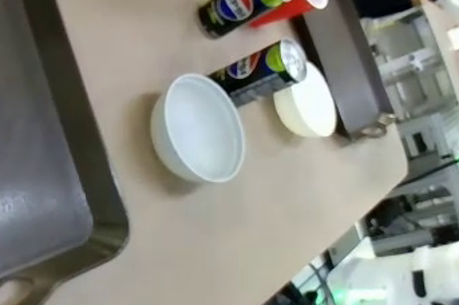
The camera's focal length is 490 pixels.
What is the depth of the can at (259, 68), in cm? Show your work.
Physical size ≈ 4.8 cm
Opposite edges: (253, 55), (271, 94)
Size in the image = sqrt((271 - 253)^2 + (94 - 55)^2) = 43 px
Distance from the camera = focal length * physical size / size in the image = 490 * 4.8 / 43 = 54.7 cm
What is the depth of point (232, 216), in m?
0.567
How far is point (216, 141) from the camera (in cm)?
53.1
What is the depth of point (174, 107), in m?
0.508
